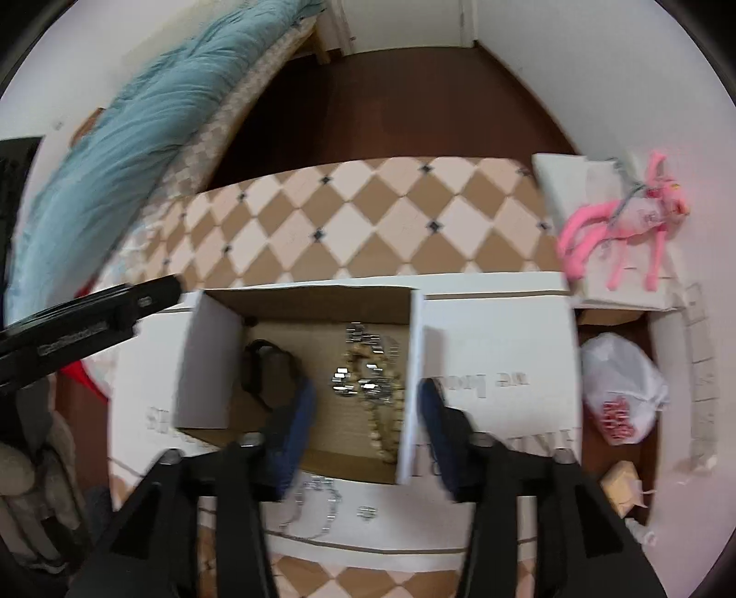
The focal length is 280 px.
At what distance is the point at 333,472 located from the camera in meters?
0.154

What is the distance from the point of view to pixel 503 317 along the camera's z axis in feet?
0.744

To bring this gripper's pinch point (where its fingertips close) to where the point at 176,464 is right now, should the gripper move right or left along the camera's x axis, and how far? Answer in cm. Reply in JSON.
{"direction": "left", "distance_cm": 5.8}

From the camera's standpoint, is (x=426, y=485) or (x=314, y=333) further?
(x=314, y=333)

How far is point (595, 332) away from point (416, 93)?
128.0 cm

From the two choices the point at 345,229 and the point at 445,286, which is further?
the point at 345,229

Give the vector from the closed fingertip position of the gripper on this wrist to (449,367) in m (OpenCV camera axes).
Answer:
(0.067, 0.008, 0.093)

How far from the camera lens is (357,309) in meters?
0.218

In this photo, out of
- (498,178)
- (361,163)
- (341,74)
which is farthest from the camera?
(341,74)

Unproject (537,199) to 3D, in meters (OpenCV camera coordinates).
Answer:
(0.194, -0.127, 0.258)

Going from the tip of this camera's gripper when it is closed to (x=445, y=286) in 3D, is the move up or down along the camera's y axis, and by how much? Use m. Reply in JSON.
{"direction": "up", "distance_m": 0.060}

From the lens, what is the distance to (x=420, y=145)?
923 millimetres

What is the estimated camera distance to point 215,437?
0.605ft

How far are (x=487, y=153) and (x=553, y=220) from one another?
0.483m

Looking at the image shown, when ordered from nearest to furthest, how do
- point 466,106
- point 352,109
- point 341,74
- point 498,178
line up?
point 498,178
point 466,106
point 352,109
point 341,74

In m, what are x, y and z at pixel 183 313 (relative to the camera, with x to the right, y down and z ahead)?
(-0.222, 0.000, 0.295)

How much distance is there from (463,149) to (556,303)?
91.5 cm

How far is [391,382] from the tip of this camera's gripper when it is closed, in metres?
0.096

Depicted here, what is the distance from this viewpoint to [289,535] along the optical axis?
0.194 m

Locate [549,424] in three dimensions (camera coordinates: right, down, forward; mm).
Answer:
(154, 94, 189)

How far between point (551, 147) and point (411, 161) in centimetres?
101.1

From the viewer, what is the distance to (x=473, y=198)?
27.2 cm

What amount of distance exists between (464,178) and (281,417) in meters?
0.304

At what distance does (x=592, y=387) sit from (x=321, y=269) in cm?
62.0

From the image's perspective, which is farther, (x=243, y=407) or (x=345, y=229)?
(x=345, y=229)

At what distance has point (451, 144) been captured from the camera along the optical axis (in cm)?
90.4

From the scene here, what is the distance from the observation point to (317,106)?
3.767 ft
